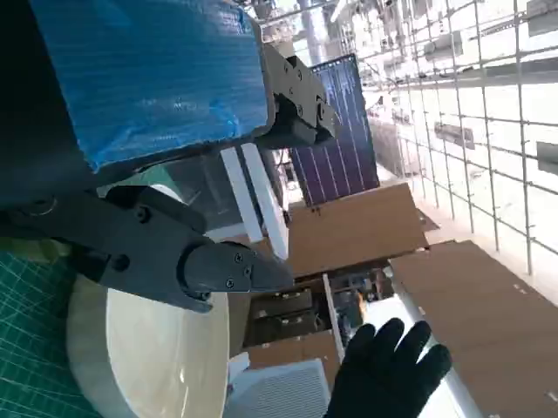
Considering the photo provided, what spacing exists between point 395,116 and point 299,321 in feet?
11.016

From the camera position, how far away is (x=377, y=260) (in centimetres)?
360.5

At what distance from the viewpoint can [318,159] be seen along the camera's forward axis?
4.982ft

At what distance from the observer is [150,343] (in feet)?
1.160

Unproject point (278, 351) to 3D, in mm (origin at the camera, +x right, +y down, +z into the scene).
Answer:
(6, 1025, 2491)

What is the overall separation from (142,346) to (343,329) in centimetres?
275.9

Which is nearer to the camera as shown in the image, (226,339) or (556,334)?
(226,339)

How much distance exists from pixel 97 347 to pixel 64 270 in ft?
0.262

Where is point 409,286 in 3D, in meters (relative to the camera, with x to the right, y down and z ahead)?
(1.118, 0.637, 2.897)

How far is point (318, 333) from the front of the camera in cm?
259.7

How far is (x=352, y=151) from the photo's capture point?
1497 millimetres

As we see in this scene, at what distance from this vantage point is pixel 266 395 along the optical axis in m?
0.977

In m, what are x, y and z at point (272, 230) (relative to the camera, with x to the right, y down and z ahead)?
(-0.022, 0.080, 1.431)

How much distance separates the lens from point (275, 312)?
3.094 meters

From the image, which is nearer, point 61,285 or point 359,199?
point 61,285

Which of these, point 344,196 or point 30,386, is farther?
point 344,196

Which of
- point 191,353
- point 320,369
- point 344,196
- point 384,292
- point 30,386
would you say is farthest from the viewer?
point 384,292

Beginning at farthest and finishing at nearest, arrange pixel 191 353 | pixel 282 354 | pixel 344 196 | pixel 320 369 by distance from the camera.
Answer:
pixel 282 354 > pixel 344 196 > pixel 320 369 > pixel 191 353

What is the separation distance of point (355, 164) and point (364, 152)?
64 mm

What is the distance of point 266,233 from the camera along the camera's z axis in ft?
4.785

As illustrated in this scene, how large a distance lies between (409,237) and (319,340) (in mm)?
1699

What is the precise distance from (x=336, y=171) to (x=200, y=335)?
3.978ft

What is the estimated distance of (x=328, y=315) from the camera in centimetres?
294.2
